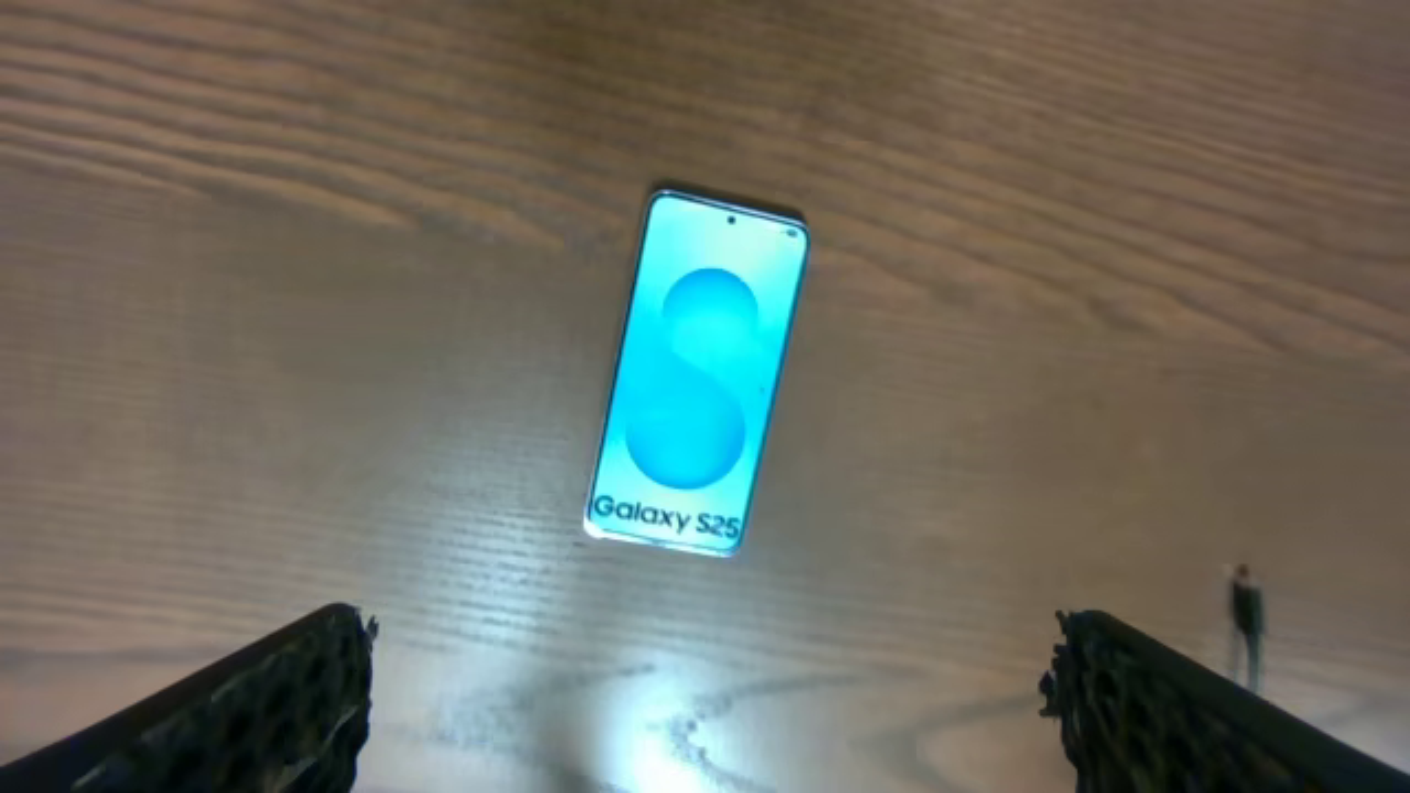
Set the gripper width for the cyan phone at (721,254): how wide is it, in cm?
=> around 6.6 centimetres
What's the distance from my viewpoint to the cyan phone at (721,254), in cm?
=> around 29.5 centimetres
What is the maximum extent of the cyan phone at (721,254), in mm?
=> around 149 millimetres
